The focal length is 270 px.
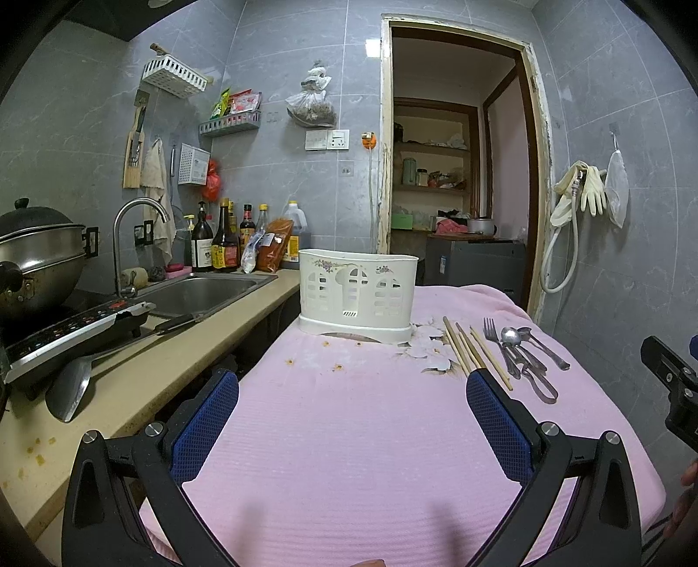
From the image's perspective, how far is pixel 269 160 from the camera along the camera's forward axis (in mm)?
961

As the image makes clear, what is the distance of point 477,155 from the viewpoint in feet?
6.172

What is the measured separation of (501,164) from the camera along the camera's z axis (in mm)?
1573

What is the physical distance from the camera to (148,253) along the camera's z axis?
715mm

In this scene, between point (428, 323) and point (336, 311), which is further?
point (428, 323)

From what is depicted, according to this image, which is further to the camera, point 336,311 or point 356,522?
point 336,311

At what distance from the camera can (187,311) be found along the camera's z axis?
0.779m

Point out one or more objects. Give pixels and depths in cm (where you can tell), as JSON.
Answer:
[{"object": "induction cooker", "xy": [70, 327]}, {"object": "cream utensil holder", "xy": [356, 290], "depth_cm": 39.4}, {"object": "steel pot", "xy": [35, 257]}, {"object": "sink", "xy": [196, 292], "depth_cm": 80.7}, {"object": "spatula", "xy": [70, 386]}, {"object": "pink-covered table", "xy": [349, 436], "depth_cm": 21.4}]

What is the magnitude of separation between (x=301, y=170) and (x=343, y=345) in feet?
2.685

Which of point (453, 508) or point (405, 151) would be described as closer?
point (453, 508)

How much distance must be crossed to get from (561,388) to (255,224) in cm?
108.8

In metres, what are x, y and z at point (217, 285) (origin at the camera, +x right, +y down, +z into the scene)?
(-0.440, -0.029, 0.814)

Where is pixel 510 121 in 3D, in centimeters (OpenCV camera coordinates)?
(108.9, -118.1, 129.7)

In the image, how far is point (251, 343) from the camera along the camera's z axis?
487 millimetres

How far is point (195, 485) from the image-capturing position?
0.446ft

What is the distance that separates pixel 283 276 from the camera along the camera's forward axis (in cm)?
84.1

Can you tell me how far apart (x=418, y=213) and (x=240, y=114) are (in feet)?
5.587

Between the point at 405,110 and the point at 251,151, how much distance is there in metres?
1.698
